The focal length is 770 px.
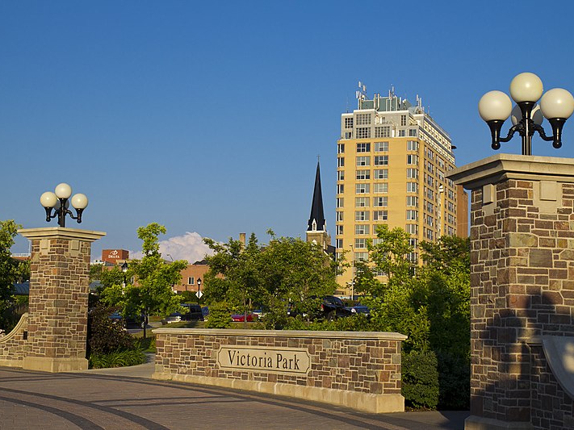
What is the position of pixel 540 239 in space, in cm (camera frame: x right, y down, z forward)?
(365, 35, 1121)

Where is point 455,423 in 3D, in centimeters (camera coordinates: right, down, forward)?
(290, 358, 1335)

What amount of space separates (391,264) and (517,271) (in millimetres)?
27647

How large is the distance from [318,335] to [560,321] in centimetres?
589

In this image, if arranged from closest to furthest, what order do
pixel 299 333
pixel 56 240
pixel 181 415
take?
1. pixel 181 415
2. pixel 299 333
3. pixel 56 240

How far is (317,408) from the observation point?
14.7 m

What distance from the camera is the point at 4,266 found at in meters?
30.4

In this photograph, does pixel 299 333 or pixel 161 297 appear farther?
pixel 161 297

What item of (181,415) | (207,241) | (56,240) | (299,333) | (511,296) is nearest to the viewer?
(511,296)

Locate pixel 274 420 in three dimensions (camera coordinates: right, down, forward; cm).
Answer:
(-20, 344, 1294)

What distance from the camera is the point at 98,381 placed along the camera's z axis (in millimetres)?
19077

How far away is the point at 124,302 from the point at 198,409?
2105 centimetres

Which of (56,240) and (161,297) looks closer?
(56,240)

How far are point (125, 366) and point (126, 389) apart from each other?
22.8 ft

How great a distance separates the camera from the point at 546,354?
34.2 feet

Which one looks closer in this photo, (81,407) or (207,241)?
(81,407)

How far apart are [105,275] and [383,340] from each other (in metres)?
25.1

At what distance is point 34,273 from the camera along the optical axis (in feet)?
75.2

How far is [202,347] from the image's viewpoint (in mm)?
18957

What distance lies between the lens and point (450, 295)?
64.4 feet

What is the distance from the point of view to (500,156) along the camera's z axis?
1097cm

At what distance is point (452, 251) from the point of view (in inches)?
2225

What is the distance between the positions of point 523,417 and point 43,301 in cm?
1572
